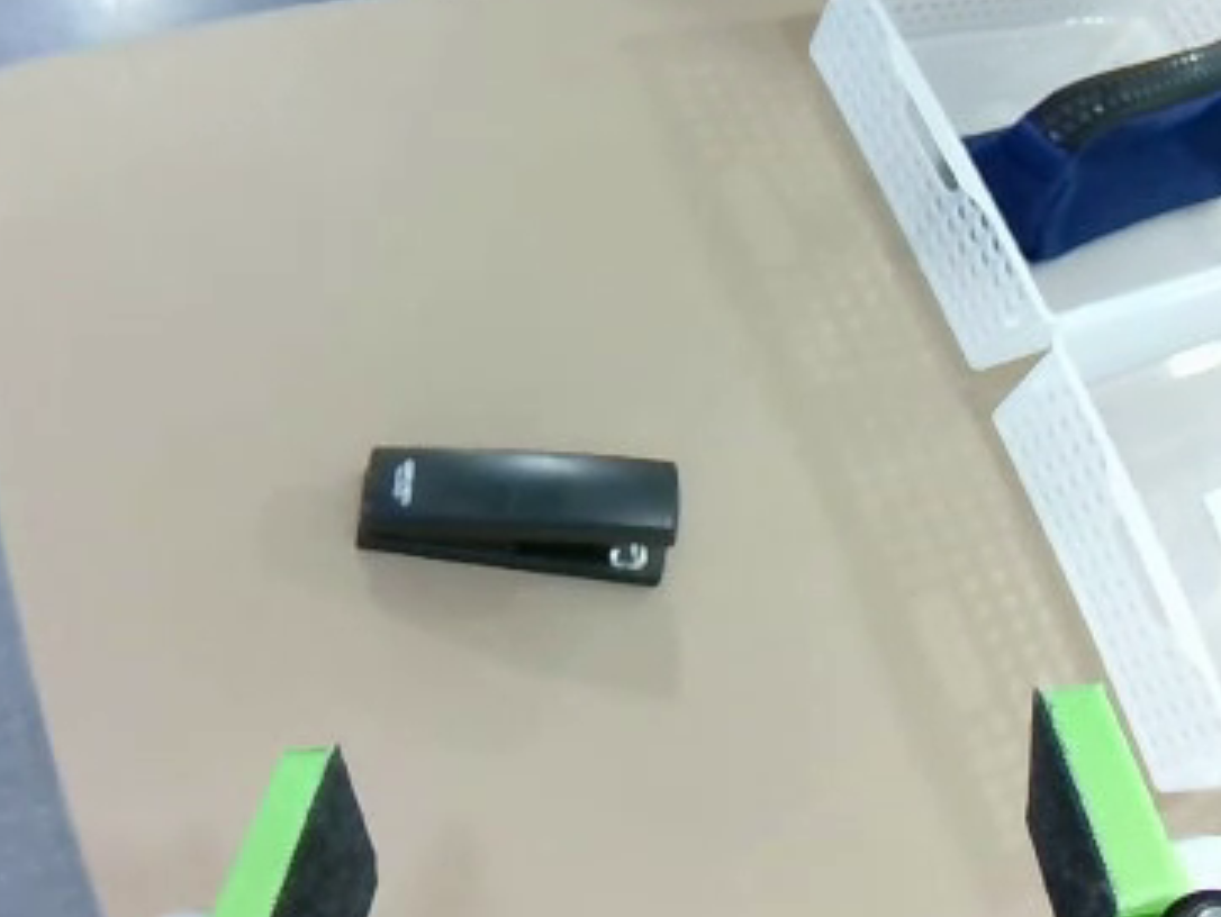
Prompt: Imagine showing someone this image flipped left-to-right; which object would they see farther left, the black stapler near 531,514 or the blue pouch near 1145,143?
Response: the blue pouch

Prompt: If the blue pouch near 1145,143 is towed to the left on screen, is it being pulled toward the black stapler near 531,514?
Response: yes

